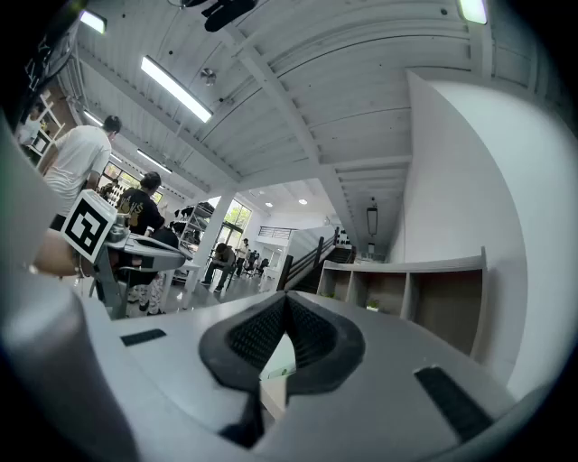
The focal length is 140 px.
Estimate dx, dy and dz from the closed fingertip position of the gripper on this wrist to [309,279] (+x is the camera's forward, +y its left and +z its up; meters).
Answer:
(4.128, -0.680, -1.687)

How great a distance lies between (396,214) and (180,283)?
4981 mm

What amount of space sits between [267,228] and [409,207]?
4.257m

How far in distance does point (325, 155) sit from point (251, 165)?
150.7 centimetres

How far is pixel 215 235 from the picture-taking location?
299.7 centimetres

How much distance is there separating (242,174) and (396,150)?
2926mm

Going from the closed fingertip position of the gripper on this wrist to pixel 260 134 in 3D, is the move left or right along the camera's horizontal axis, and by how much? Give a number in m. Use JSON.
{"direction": "left", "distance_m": 0.415}

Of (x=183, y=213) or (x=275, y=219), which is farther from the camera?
(x=275, y=219)

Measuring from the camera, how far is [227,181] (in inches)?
126.70

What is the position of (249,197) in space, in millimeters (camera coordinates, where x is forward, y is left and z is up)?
(4889, 1446, 1073)

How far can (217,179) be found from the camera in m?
3.264

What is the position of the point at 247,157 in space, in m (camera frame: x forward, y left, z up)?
(2.363, 0.789, 1.301)

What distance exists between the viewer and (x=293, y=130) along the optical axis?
1.426m

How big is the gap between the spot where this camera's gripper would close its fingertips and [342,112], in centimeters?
181.2

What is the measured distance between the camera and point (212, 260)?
9.003 feet

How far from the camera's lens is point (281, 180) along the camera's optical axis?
7.658ft

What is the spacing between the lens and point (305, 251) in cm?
455.5

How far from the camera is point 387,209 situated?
8.215 feet

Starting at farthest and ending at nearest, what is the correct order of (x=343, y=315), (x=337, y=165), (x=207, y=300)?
1. (x=207, y=300)
2. (x=337, y=165)
3. (x=343, y=315)

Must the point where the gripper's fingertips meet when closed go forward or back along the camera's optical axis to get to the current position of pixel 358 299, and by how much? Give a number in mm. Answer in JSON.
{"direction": "forward", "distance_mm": 517}

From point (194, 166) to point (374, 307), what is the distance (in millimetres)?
4169

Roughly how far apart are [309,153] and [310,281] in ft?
12.025

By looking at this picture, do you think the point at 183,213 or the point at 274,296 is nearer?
the point at 274,296

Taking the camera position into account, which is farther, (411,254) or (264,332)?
(411,254)

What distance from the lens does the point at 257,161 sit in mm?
2421

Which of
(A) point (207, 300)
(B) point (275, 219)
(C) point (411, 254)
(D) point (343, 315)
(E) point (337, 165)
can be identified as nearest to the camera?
(D) point (343, 315)

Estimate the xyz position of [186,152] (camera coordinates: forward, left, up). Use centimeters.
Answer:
(244.2, 232.4, 168.6)
